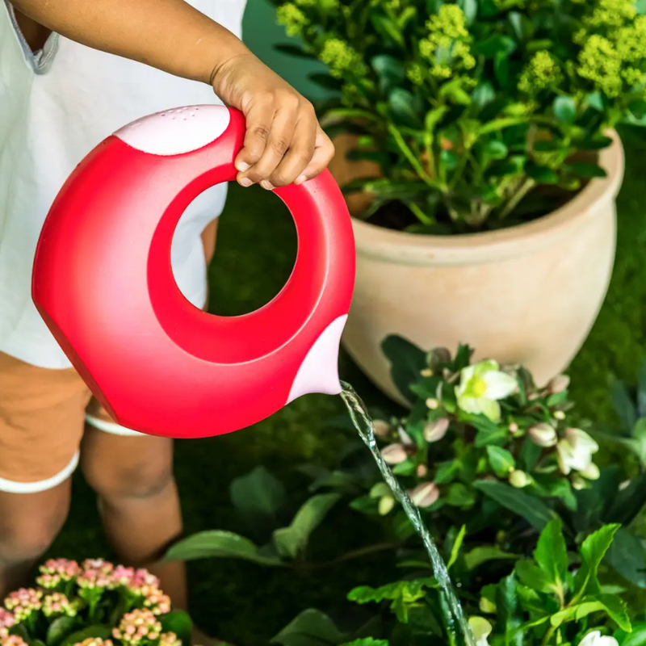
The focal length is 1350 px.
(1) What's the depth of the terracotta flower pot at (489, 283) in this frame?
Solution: 136.7 centimeters.
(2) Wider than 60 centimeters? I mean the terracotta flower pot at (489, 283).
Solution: No.
